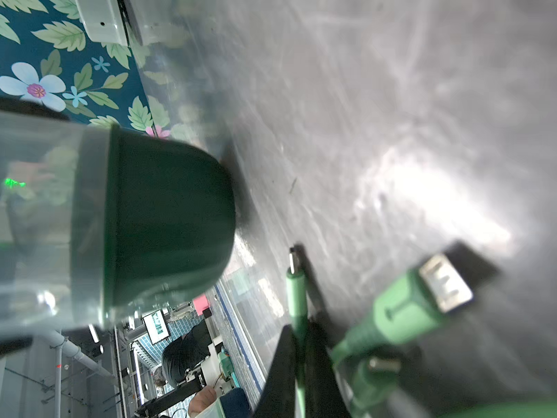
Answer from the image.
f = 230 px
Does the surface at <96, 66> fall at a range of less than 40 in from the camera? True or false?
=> true
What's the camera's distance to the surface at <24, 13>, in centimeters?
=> The camera is 42.1 cm from the surface at <24, 13>.
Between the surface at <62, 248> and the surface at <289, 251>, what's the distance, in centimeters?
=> About 7.5 cm, straight-line.
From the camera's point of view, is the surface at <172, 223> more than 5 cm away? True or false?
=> true
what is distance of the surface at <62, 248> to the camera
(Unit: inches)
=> I'd say 3.1 in.
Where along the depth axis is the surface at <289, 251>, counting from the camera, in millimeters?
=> The surface at <289, 251> sits about 96 mm away.
